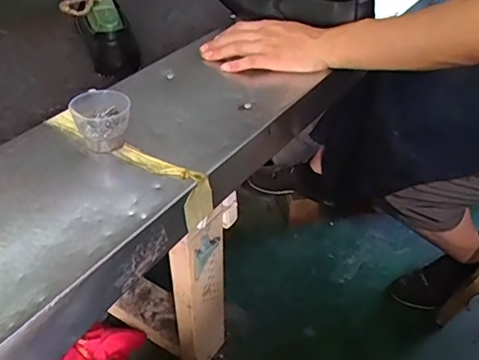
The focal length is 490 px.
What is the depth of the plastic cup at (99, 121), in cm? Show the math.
Edge pixels: (99, 89), (99, 152)
Real span: about 7.0 cm
Span in the image = 152 - 89 = 63 px
Distance = focal length * real span / span in the image = 490 * 7.0 / 63 = 54.4 cm
